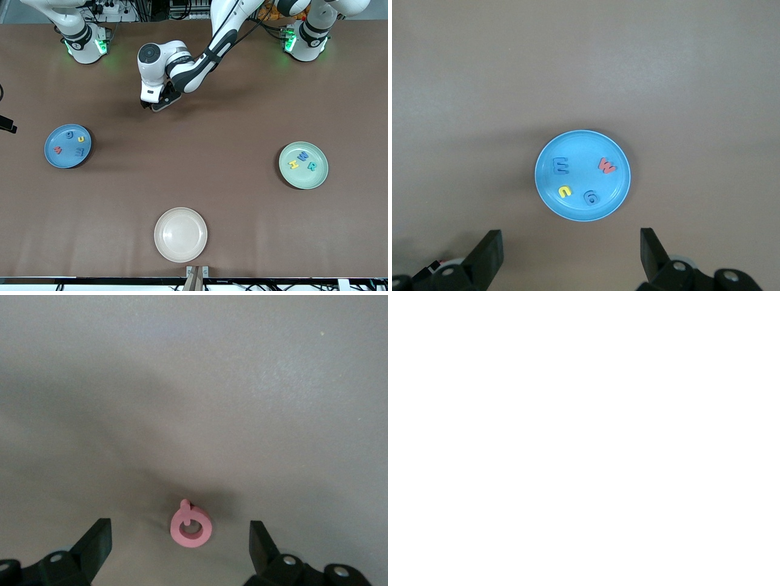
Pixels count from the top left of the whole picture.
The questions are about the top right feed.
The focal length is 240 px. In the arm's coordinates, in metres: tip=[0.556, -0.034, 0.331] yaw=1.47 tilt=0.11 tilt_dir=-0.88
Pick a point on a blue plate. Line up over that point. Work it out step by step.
Blue plate: pixel (548, 182)
Spot straight below the gripper: (592, 144)
Gap right in the picture ≈ -0.096 m
Gap up in the picture ≈ -0.082 m
Picture right, in the arm's axes = (cos(yaw), sin(yaw)) = (cos(1.47), sin(1.47)) = (0.101, 0.995)
Picture up, in the arm's axes = (-sin(yaw), cos(yaw)) = (-0.995, 0.101)
Move = gap right × picture right + gap up × picture up = -0.096 × (0.101, 0.995) + (-0.082) × (-0.995, 0.101) = (0.072, -0.104) m
Goal = tip + move = (0.556, -0.034) + (0.072, -0.104) = (0.628, -0.138) m
Distance to move = √(0.072² + (-0.104)²) = 0.126 m
Lined up before the move (within 0.02 m)? 0.126 ≥ 0.02, so no
